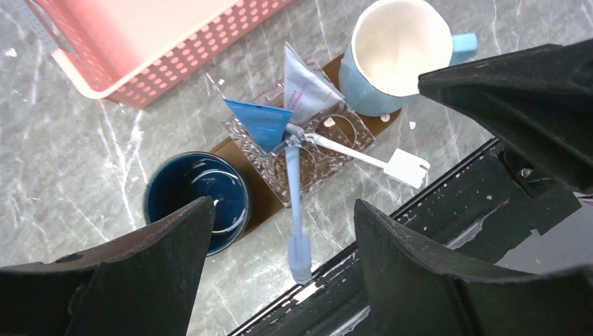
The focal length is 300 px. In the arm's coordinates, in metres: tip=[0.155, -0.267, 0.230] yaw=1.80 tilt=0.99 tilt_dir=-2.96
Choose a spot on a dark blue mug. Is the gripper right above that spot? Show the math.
Dark blue mug: at (183, 179)
Spot straight below the gripper: (279, 203)
Error right in the image ~ -0.095 m
Error up in the image ~ 0.023 m
Image right, in the arm's axes = (cos(yaw), sin(yaw)) = (cos(1.80), sin(1.80)) = (-0.227, 0.974)
Image up, in the arm's axes = (-sin(yaw), cos(yaw)) = (-0.974, -0.227)
Move = error right * image right + error up * image up = -0.095 * (-0.227, 0.974) + 0.023 * (-0.974, -0.227) = (-0.001, -0.098) m
Target = tip + move = (0.155, -0.267) + (-0.001, -0.098) = (0.154, -0.365) m
Distance to move = sqrt((-0.001)**2 + (-0.098)**2) = 0.098 m
Lined up (within 0.02 m)? 0.098 >= 0.02, so no
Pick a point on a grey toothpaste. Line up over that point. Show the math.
Grey toothpaste: at (304, 87)
Spot straight below the gripper: (279, 203)
Error right in the image ~ 0.015 m
Error up in the image ~ 0.080 m
Image right, in the arm's axes = (cos(yaw), sin(yaw)) = (cos(1.80), sin(1.80)) = (-0.227, 0.974)
Image up, in the arm's axes = (-sin(yaw), cos(yaw)) = (-0.974, -0.227)
Move = error right * image right + error up * image up = 0.015 * (-0.227, 0.974) + 0.080 * (-0.974, -0.227) = (-0.081, -0.004) m
Target = tip + move = (0.155, -0.267) + (-0.081, -0.004) = (0.074, -0.271) m
Distance to move = sqrt((-0.081)**2 + (-0.004)**2) = 0.081 m
Lined up before the move (within 0.02 m)? 0.081 >= 0.02, so no
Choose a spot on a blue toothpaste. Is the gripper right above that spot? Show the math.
Blue toothpaste: at (261, 122)
Spot straight below the gripper: (279, 203)
Error right in the image ~ -0.015 m
Error up in the image ~ 0.059 m
Image right, in the arm's axes = (cos(yaw), sin(yaw)) = (cos(1.80), sin(1.80)) = (-0.227, 0.974)
Image up, in the arm's axes = (-sin(yaw), cos(yaw)) = (-0.974, -0.227)
Move = error right * image right + error up * image up = -0.015 * (-0.227, 0.974) + 0.059 * (-0.974, -0.227) = (-0.054, -0.028) m
Target = tip + move = (0.155, -0.267) + (-0.054, -0.028) = (0.101, -0.295) m
Distance to move = sqrt((-0.054)**2 + (-0.028)**2) = 0.061 m
Lined up (within 0.02 m)? 0.061 >= 0.02, so no
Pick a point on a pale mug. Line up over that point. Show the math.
Pale mug: at (399, 52)
Spot straight below the gripper: (279, 203)
Error right in the image ~ 0.097 m
Error up in the image ~ 0.125 m
Image right, in the arm's axes = (cos(yaw), sin(yaw)) = (cos(1.80), sin(1.80)) = (-0.227, 0.974)
Image up, in the arm's axes = (-sin(yaw), cos(yaw)) = (-0.974, -0.227)
Move = error right * image right + error up * image up = 0.097 * (-0.227, 0.974) + 0.125 * (-0.974, -0.227) = (-0.144, 0.066) m
Target = tip + move = (0.155, -0.267) + (-0.144, 0.066) = (0.011, -0.201) m
Distance to move = sqrt((-0.144)**2 + 0.066**2) = 0.158 m
Lined up before the move (within 0.02 m)? 0.158 >= 0.02, so no
